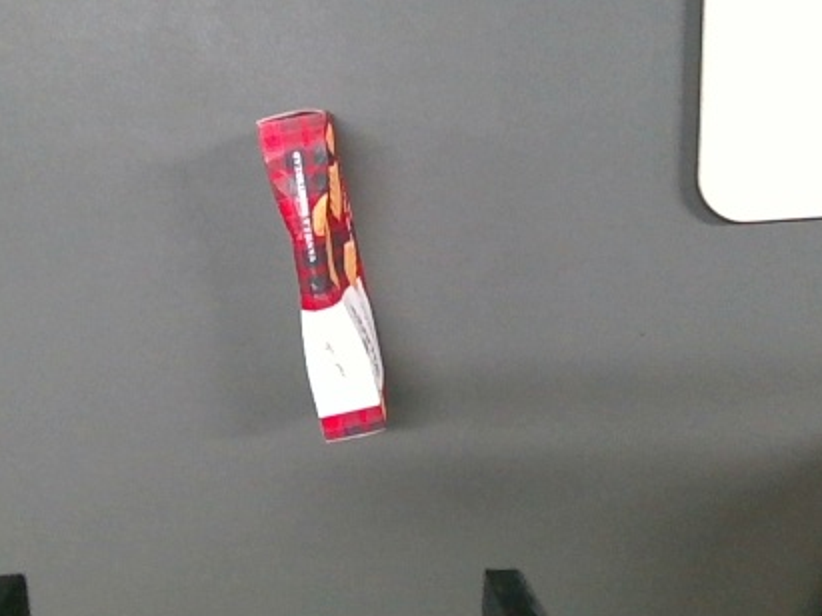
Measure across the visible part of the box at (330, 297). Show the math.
Actual span ≈ 21.3 cm
Opposite edges: (292, 113), (359, 434)
Span in the image = √((359 − 292)² + (434 − 113)²) = 328 px
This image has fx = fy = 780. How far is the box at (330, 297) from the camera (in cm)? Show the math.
Distance = focal length × actual span / span in the image = 780 × 21.3 / 328 = 50.7 cm
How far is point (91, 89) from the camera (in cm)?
56.5
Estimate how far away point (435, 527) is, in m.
0.631
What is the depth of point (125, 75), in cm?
56.2
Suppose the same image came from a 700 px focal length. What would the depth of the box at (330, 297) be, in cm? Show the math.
Distance = focal length × actual span / span in the image = 700 × 21.3 / 328 = 45.5 cm
